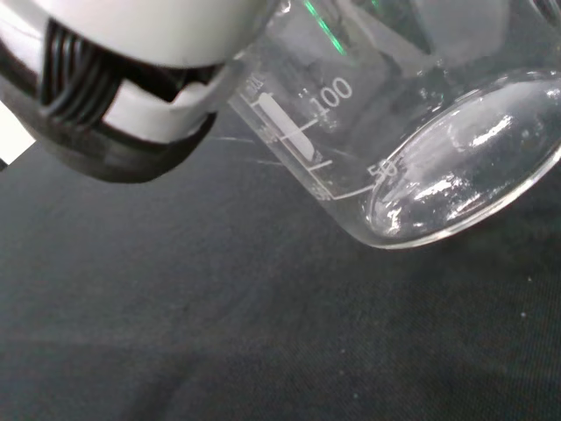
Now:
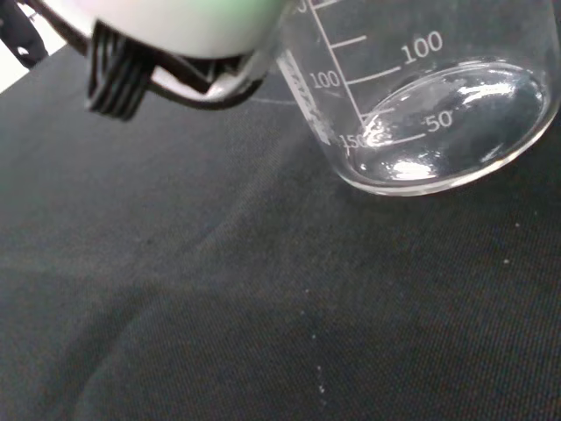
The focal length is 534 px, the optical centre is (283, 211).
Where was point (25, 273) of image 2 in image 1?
[68, 345]
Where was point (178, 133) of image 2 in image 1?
[199, 199]
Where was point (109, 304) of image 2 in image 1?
[155, 373]
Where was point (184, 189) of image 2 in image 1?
[213, 254]
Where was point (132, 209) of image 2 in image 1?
[165, 276]
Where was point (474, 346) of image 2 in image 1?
[504, 396]
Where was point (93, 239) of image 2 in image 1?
[130, 308]
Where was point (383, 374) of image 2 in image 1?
out of view
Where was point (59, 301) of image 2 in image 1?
[105, 371]
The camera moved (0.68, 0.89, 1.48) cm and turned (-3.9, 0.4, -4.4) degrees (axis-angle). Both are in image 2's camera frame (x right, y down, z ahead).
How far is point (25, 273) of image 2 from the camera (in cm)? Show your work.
In image 1: (68, 345)
Lens distortion: small
Corrected for the turn = (68, 345) rotated by (3.9, -0.4, 4.4) degrees = (58, 291)
Disparity in x = 58 - 25 = 33 px
Pixels from centre = 58 - 283 = -225 px
Depth = (focal length * move right - pixels from centre * move ahead) / disparity = (534 * 0.68 - (-225) * 1.48) / 33 = (363.12 - (-333)) / 33 = 696.12 / 33 = 21.1 cm
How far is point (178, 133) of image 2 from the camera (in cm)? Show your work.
In image 1: (199, 199)
Lens distortion: small
Corrected for the turn = (199, 199) rotated by (3.9, -0.4, 4.4) degrees = (197, 156)
Disparity in y = 156 - 133 = 23 px
Pixels from centre = 156 - 211 = -55 px
Depth = (focal length * move down - pixels from centre * move ahead) / disparity = (534 * 0.89 - (-55) * 1.48) / 23 = (475.26 - (-81.4)) / 23 = 556.66 / 23 = 24.2 cm
